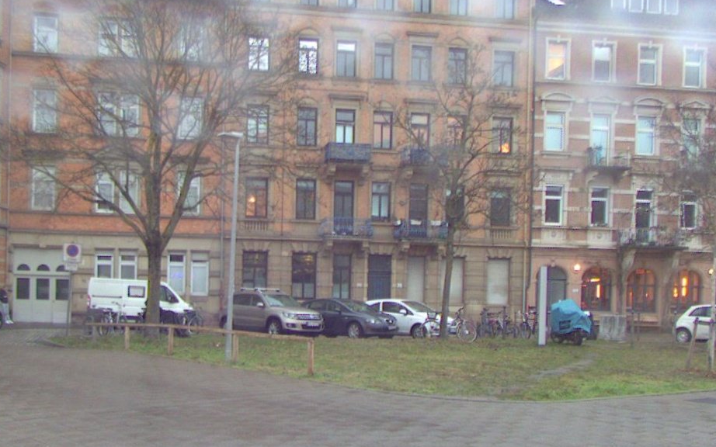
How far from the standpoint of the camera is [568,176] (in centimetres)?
4292

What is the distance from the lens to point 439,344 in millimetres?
22989

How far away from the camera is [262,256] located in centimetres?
4164

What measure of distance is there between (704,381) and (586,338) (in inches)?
511

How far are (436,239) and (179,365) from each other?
26.9 m

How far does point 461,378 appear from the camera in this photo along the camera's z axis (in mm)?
14367

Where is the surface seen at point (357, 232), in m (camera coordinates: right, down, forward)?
(-0.10, 0.46, 38.46)

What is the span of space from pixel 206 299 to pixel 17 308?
9.13m

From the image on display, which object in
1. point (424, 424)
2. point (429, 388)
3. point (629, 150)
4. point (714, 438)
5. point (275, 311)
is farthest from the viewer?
point (629, 150)

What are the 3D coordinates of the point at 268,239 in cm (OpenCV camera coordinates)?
(-448, 75, 3817)

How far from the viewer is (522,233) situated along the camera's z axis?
42073 mm

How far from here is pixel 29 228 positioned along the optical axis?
34922mm

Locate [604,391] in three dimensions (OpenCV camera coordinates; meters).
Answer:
(4.04, 2.72, 13.49)

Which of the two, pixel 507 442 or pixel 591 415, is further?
pixel 591 415

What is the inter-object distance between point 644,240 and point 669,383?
97.8 ft

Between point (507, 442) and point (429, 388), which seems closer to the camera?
point (507, 442)

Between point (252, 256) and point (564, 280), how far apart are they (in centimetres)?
1666

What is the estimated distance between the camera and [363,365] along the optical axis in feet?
51.8

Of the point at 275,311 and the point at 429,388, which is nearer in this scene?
the point at 429,388

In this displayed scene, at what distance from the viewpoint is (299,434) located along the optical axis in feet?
26.2

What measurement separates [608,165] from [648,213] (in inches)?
177

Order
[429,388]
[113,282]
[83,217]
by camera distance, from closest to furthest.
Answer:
[429,388] → [113,282] → [83,217]

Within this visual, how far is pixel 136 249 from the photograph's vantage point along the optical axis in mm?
36573
